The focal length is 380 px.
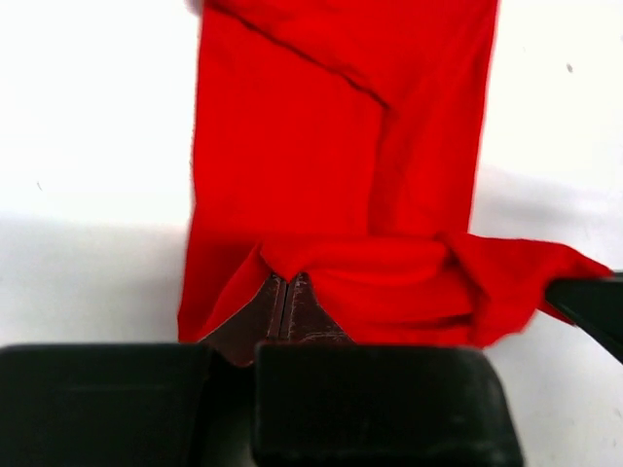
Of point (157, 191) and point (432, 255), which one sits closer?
point (432, 255)

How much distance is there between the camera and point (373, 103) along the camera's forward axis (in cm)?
25.9

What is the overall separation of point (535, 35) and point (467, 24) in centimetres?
7.9

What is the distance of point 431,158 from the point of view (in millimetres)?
278

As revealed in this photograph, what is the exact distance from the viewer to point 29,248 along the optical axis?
200 mm

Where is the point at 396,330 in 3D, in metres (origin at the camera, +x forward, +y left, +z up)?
(0.190, -0.046, -0.046)

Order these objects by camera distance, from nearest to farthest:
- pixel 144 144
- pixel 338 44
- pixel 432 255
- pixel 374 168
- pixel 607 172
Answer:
pixel 432 255 → pixel 144 144 → pixel 338 44 → pixel 374 168 → pixel 607 172

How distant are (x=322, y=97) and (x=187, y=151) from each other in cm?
9.2

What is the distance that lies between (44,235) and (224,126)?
0.12 meters

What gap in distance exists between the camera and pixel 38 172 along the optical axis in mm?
197

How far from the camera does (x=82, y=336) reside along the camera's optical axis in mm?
215

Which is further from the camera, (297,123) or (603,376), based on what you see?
(603,376)

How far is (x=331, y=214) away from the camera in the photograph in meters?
0.26

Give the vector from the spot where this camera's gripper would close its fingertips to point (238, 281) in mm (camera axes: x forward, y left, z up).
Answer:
(8, 21, -2)

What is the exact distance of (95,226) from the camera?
21.0 centimetres

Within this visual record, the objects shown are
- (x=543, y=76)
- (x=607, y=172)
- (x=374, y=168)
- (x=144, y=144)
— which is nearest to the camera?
(x=144, y=144)

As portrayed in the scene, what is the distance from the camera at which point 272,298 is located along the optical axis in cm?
11.3

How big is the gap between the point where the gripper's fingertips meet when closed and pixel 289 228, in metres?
0.10

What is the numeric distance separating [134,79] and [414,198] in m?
0.20

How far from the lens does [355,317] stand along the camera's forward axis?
178 mm

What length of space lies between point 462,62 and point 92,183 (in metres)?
0.26

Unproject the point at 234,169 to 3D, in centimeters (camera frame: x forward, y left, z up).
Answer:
(23.1, 4.2, 4.1)

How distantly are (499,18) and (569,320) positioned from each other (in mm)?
231

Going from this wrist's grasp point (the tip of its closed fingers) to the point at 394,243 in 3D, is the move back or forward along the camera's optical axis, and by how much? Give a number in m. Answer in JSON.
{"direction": "forward", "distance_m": 0.023}

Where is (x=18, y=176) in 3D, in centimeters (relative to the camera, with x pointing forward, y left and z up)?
(19.4, 14.7, 3.1)

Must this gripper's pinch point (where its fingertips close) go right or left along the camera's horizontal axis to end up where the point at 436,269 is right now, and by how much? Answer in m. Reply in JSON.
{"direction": "right", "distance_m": 0.072}

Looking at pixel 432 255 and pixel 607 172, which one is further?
pixel 607 172
